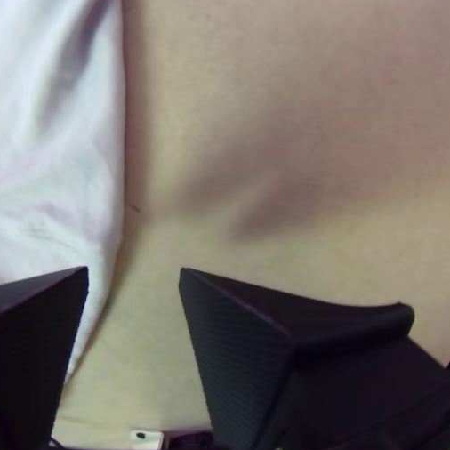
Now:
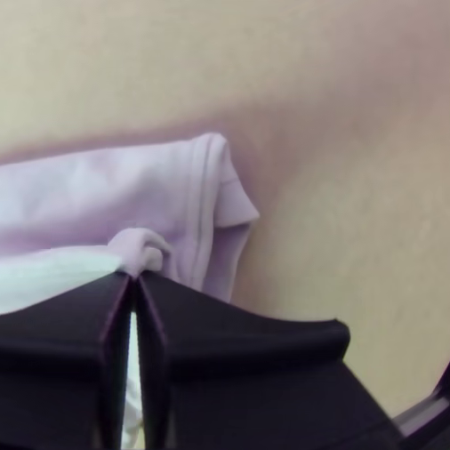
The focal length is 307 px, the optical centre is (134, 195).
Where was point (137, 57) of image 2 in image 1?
out of view
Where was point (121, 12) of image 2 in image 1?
out of view
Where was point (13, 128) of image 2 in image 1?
out of view
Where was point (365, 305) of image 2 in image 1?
out of view
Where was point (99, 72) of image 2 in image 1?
out of view
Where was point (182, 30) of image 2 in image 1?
out of view
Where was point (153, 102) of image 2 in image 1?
out of view
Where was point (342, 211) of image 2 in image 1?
out of view
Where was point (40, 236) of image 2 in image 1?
out of view
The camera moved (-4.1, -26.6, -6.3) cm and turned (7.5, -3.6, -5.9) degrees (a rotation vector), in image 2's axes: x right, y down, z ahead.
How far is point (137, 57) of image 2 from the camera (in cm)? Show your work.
In image 1: out of view, so can't triangulate
Estimated depth ≈ 14.3 cm
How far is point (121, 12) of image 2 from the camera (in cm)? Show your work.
In image 1: out of view, so can't triangulate
Estimated depth ≈ 14.2 cm
